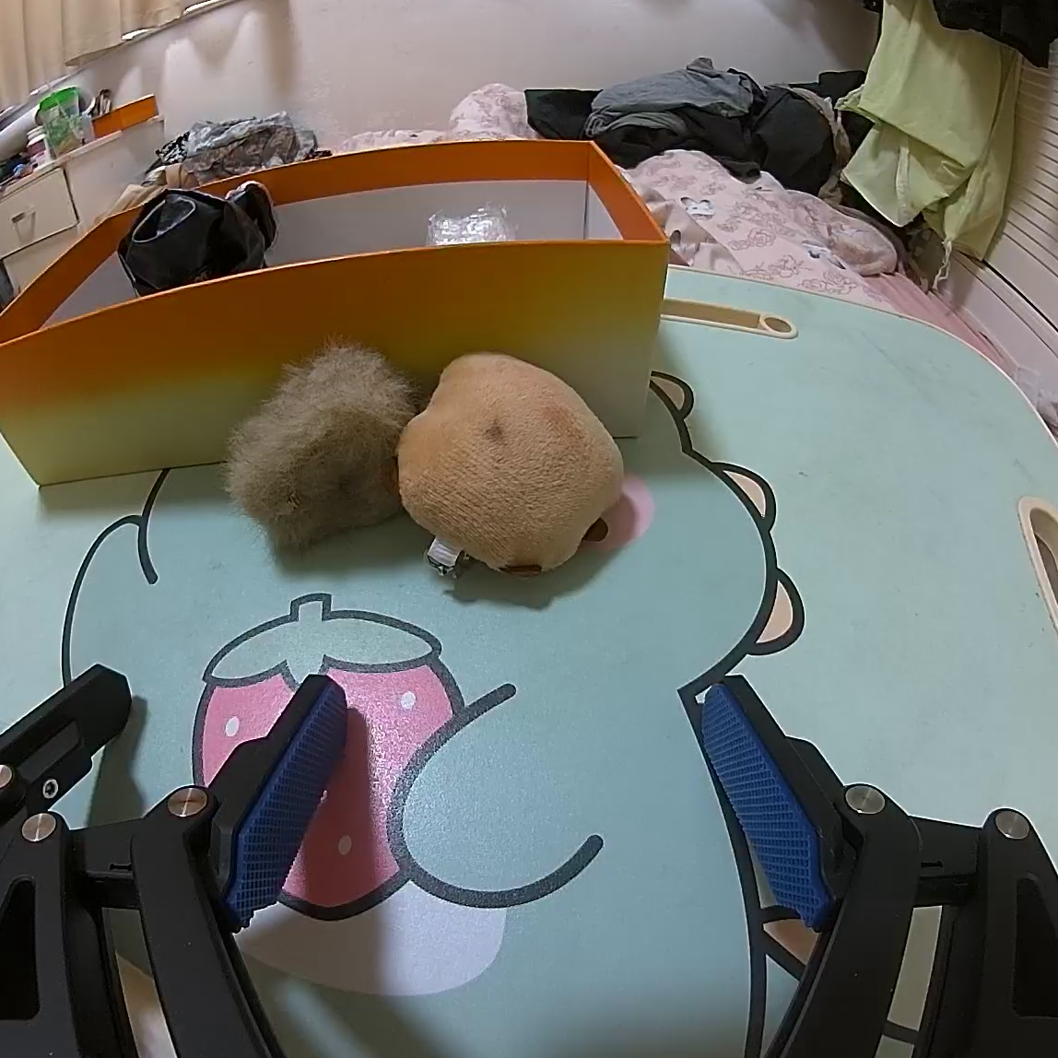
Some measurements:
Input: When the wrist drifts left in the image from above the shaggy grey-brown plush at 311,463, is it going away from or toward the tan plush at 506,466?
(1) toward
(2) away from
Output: 2
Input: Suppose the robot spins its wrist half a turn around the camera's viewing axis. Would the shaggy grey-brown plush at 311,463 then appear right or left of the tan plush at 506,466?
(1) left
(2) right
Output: 2
